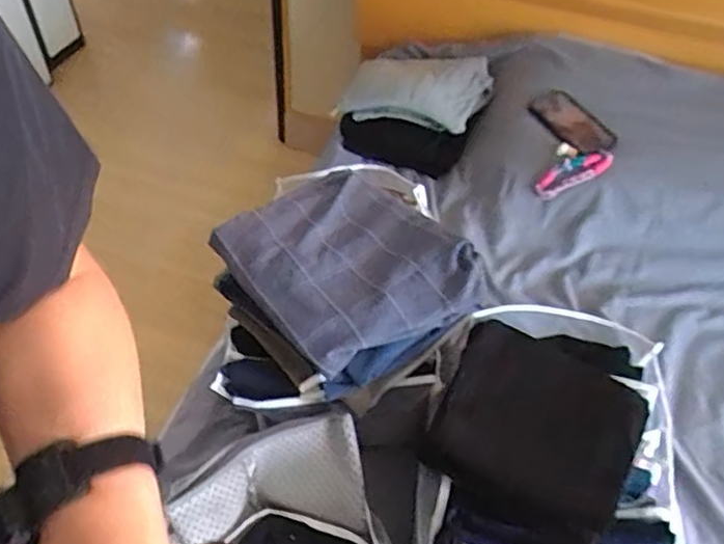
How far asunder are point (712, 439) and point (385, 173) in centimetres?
63.7

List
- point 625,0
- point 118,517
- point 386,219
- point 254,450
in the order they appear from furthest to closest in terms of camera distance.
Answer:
point 625,0
point 386,219
point 254,450
point 118,517

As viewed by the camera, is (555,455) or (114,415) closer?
(114,415)

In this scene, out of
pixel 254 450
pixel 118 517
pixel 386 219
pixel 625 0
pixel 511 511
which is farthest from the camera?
pixel 625 0

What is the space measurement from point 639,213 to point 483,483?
726 mm

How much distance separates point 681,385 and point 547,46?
90.0cm

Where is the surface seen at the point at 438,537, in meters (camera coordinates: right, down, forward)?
(0.079, 0.274, 0.645)

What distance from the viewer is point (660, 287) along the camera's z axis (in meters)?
1.173

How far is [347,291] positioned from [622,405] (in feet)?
1.171

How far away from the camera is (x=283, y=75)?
2.096 m

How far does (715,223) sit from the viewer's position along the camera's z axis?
1169 mm

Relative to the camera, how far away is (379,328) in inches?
27.68

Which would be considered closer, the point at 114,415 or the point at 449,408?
the point at 114,415

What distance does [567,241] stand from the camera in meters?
1.176

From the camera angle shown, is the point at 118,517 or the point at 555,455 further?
the point at 555,455

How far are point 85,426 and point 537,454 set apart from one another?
0.495 metres

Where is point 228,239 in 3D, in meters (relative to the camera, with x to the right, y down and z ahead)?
(-0.169, -0.041, 0.779)

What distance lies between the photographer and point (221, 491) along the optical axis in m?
0.711

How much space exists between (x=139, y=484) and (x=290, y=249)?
1.490 ft

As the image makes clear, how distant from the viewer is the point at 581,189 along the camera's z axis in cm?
116.9

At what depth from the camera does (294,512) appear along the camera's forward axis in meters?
0.730

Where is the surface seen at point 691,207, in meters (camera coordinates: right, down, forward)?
(0.619, -0.122, 1.180)

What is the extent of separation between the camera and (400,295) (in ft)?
2.390
